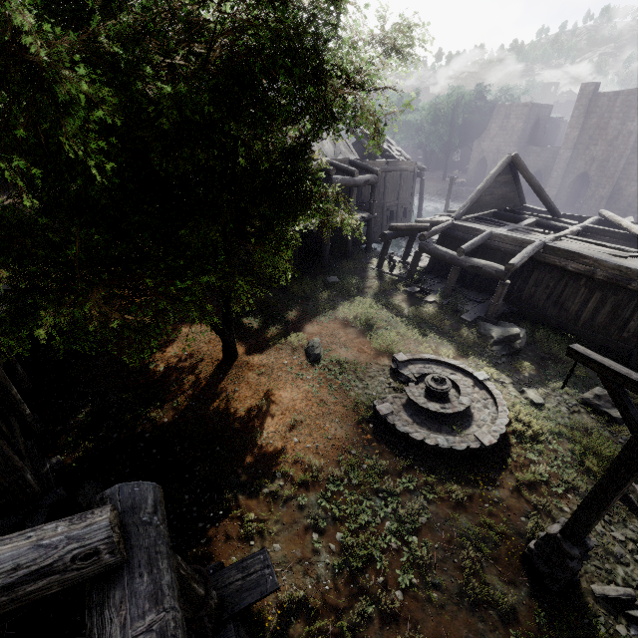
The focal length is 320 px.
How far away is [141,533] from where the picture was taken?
251 cm

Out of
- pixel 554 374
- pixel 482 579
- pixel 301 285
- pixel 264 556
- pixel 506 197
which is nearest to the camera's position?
pixel 264 556

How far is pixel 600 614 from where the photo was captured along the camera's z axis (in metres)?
5.95

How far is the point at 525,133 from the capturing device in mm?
39031

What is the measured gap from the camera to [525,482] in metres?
8.19

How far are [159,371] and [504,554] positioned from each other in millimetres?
10707

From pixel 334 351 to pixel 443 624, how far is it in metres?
8.07

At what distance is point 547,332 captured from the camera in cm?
1411

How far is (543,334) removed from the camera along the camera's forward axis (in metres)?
14.0

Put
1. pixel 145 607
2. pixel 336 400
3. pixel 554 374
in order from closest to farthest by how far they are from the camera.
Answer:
1. pixel 145 607
2. pixel 336 400
3. pixel 554 374

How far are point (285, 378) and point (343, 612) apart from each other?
631 cm

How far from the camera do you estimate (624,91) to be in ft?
101

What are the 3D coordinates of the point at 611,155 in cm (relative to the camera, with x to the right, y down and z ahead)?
(2998, -1680, 3269)

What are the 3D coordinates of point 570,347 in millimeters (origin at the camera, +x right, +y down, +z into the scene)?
(4146, 468, 5254)

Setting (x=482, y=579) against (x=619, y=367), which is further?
(x=482, y=579)

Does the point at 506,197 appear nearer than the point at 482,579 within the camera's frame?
No

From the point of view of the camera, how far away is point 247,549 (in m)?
6.58

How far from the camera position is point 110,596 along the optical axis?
6.97 ft

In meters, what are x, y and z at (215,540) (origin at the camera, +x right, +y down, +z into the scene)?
(-2.16, 4.65, 6.69)

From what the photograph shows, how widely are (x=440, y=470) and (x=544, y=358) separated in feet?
25.5

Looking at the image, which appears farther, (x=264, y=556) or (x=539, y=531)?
(x=539, y=531)

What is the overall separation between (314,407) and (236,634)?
6302 millimetres

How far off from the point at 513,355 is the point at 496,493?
22.0ft
